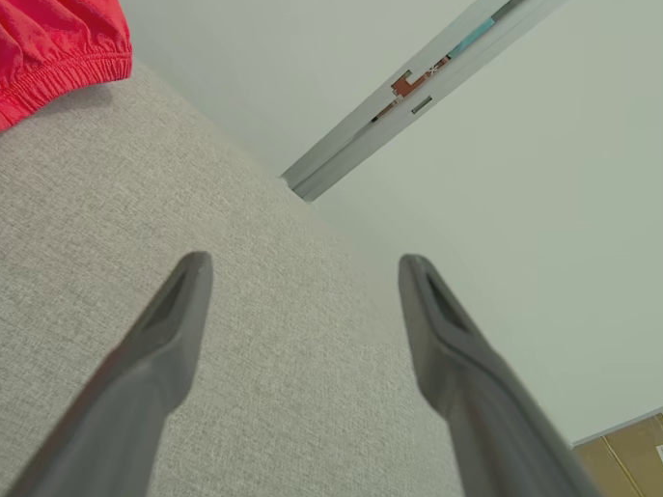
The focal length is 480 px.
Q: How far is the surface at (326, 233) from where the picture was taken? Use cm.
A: The surface at (326, 233) sits about 47.1 cm away.
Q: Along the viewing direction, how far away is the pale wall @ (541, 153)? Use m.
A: Its depth is about 0.785 m.
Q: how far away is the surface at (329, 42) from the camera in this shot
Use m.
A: About 0.667 m.
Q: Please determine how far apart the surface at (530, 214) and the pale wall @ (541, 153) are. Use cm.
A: Close to 11.5 cm.
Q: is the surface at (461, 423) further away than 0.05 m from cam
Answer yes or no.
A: yes
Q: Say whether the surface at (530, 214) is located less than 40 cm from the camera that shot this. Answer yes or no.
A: no
